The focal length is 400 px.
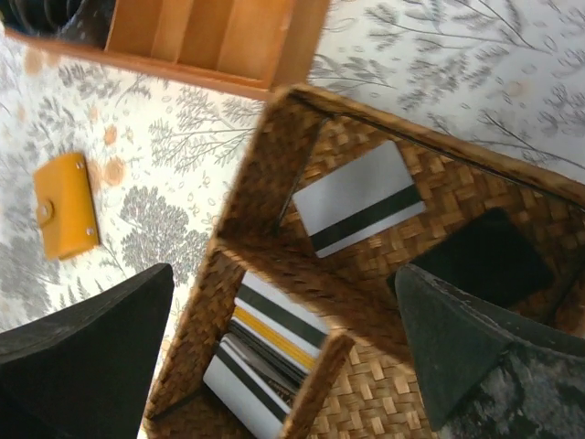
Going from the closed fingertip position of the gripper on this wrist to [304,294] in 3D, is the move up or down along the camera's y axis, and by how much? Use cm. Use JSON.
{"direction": "down", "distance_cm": 2.3}

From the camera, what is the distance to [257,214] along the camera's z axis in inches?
11.22

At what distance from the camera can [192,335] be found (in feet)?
0.926

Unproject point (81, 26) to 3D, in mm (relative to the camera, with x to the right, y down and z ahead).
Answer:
(-176, -161, 326)

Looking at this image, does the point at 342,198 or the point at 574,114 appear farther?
the point at 342,198

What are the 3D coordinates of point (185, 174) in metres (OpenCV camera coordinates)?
(-0.098, -0.041, 0.361)

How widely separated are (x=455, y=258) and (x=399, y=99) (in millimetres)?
114

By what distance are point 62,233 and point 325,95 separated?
13.31 inches

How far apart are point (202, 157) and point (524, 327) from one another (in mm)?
308

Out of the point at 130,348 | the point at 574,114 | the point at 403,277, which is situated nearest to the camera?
the point at 130,348

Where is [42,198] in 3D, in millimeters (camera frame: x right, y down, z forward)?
(-278, -23, 432)

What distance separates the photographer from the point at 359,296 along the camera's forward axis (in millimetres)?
260

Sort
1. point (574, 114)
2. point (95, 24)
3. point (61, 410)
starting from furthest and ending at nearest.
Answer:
1. point (95, 24)
2. point (574, 114)
3. point (61, 410)

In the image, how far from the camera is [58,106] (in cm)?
44.7

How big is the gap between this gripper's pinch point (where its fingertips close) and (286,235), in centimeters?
16.3

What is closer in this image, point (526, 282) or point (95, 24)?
point (526, 282)

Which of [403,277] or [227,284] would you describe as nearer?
[403,277]

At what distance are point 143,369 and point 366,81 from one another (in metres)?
0.242

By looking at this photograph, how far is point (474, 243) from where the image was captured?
0.251 meters

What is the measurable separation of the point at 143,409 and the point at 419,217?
207 millimetres

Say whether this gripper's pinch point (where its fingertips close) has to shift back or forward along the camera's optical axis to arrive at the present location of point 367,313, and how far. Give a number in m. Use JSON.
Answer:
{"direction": "forward", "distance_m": 0.089}

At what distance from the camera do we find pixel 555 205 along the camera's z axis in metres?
0.231

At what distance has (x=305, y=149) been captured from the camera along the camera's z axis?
30.0 centimetres

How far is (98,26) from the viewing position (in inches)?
13.18

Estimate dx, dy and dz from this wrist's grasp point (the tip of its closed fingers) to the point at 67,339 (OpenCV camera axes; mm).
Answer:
(-42, 4, -71)

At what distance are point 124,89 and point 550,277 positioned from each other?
1.308 ft

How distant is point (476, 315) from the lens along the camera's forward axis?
93 millimetres
